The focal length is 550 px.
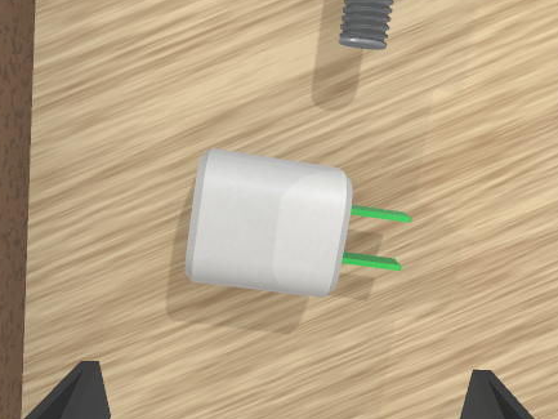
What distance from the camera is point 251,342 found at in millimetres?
158

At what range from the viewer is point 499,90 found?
0.15 metres

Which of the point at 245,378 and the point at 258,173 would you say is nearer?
the point at 258,173

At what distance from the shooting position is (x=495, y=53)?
0.15 meters

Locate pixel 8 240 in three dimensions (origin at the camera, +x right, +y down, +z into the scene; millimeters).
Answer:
(-66, 8, 134)

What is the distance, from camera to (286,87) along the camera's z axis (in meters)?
0.14

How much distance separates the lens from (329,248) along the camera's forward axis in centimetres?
12.6

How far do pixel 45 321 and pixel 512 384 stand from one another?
5.44 inches

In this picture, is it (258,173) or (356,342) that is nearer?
(258,173)

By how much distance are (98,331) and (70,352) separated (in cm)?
1.0

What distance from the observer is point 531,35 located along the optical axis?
0.478 ft

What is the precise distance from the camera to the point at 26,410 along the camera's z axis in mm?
157

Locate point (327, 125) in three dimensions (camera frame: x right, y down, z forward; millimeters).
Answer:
(13, -23, 147)

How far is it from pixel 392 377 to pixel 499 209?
0.06 metres

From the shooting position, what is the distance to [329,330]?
159mm

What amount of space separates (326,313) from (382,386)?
0.03 m

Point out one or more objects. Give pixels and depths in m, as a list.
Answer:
- charger (273, 224): 0.124 m
